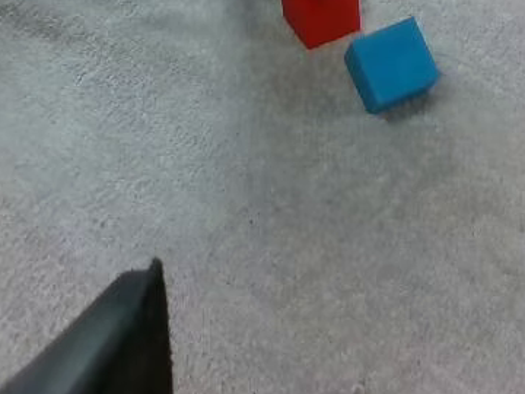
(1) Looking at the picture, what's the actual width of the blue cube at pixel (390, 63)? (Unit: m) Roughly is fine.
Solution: 0.05
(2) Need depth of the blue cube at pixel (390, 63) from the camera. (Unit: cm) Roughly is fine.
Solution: 51
